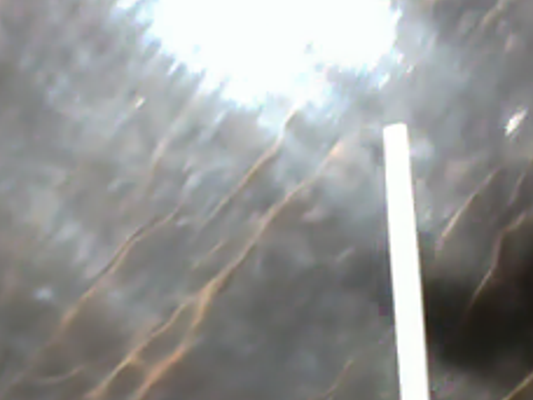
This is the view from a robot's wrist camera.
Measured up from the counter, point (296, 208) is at 0.0 cm.
